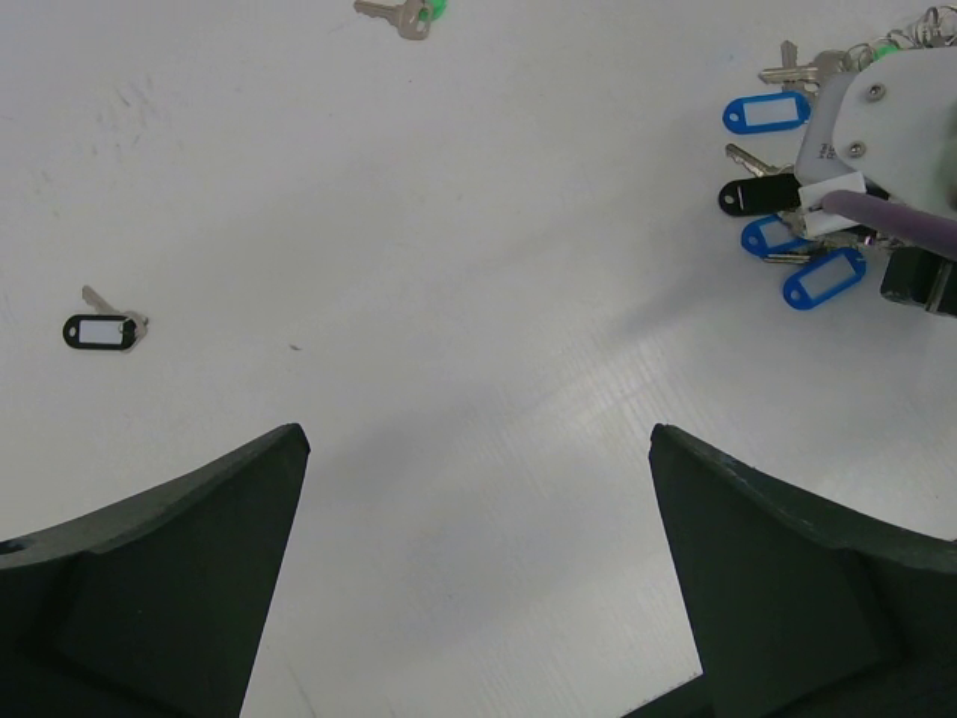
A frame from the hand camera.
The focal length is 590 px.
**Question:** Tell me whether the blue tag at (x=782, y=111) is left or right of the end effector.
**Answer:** My answer: right.

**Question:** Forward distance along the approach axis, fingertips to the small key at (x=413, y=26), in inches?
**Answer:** About 12.5 in, forward only.

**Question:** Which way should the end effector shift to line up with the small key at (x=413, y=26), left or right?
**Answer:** Left, judging by the image.

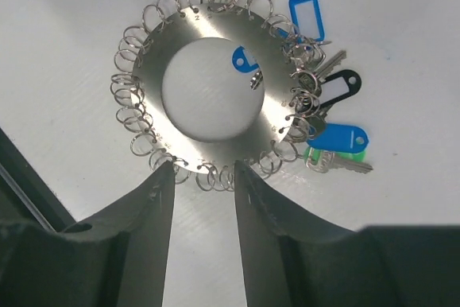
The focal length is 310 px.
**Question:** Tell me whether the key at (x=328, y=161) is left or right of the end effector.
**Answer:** My answer: right.

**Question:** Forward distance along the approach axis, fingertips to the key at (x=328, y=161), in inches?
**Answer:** About 2.5 in, forward only.

